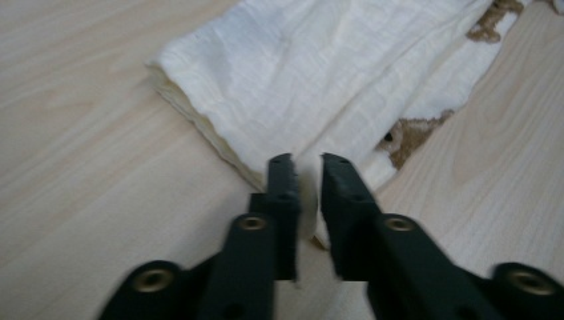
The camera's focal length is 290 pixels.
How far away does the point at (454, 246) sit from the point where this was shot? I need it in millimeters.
approx. 132 millimeters
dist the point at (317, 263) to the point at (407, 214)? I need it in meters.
approx. 0.051 meters
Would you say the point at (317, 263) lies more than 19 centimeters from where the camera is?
no
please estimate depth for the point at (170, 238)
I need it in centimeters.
approx. 12.4 centimeters
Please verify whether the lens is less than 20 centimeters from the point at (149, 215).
yes
